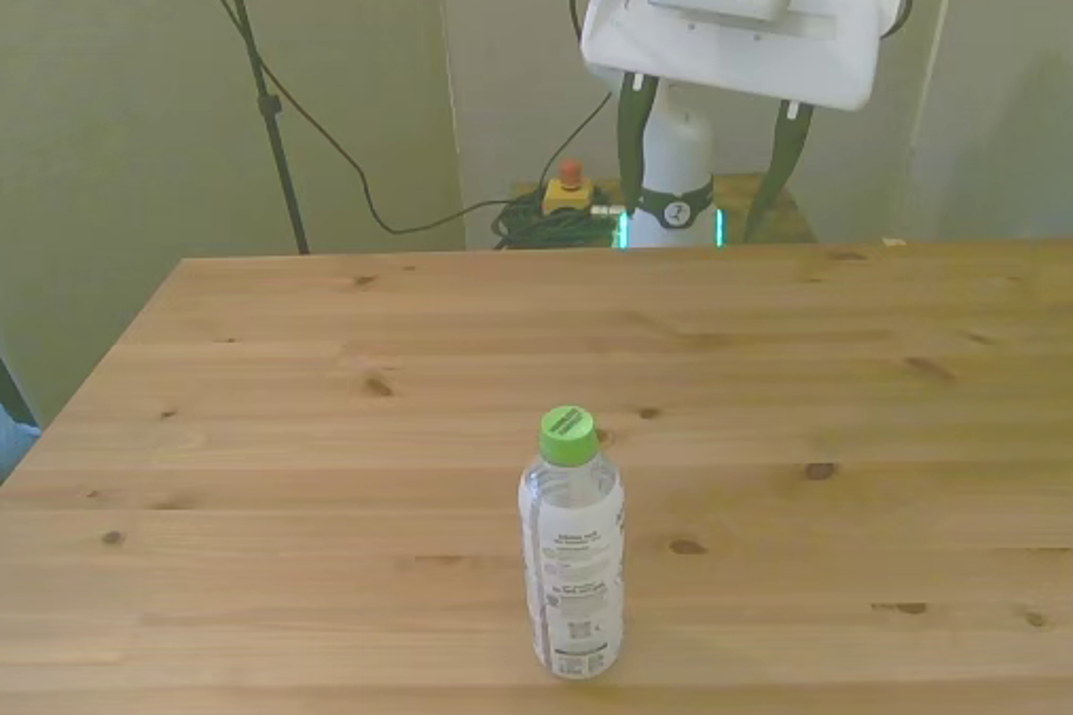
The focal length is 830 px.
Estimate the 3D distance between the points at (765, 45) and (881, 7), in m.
0.07
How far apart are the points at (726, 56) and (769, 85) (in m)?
0.03
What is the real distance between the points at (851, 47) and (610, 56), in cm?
15.8
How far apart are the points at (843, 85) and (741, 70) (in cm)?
6.5
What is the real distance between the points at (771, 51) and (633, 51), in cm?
9.2
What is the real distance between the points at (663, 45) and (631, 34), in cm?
2.4
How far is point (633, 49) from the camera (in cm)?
56.7
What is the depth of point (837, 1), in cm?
51.3
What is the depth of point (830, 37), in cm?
51.8
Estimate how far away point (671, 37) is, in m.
0.56
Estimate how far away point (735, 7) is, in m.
0.54
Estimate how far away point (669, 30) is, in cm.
55.5
